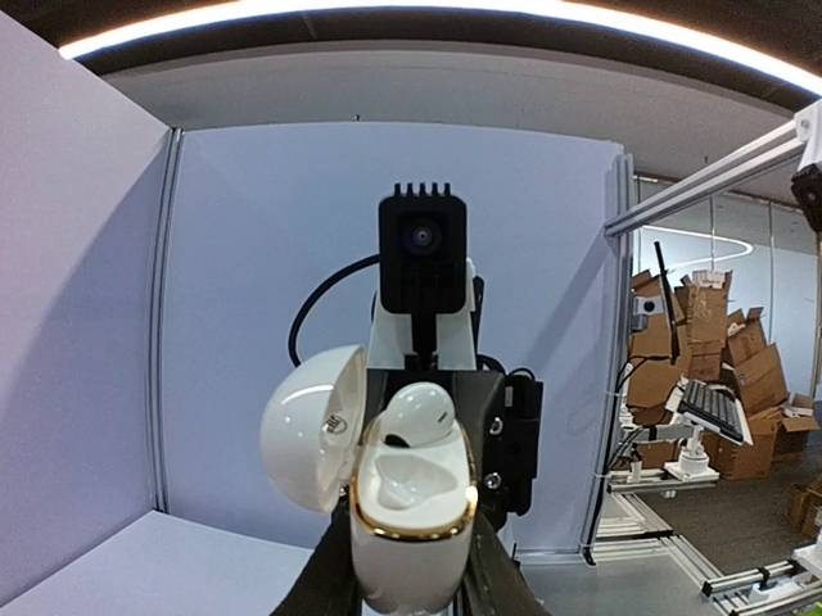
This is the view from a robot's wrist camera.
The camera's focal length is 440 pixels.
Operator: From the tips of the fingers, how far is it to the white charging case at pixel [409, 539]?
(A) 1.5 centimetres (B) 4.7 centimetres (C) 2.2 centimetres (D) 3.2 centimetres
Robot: (D)
